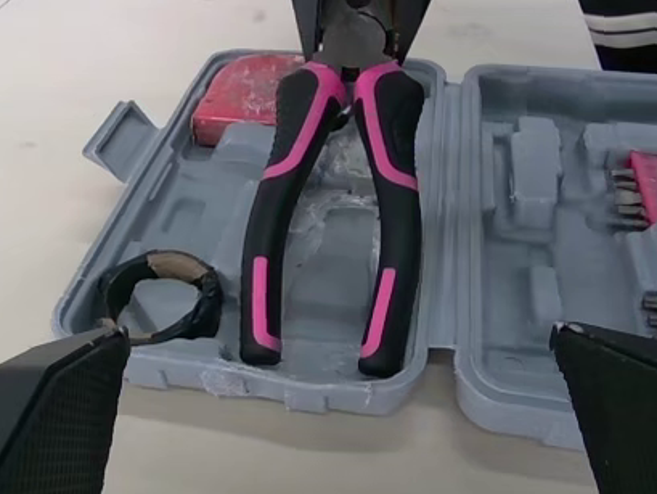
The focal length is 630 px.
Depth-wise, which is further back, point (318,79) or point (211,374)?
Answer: Point (318,79).
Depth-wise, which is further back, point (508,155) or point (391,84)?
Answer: Point (508,155).
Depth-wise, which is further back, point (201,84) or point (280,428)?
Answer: Point (201,84).
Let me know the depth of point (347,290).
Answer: 22.4 cm.
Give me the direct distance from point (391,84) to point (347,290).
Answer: 7.3 cm.
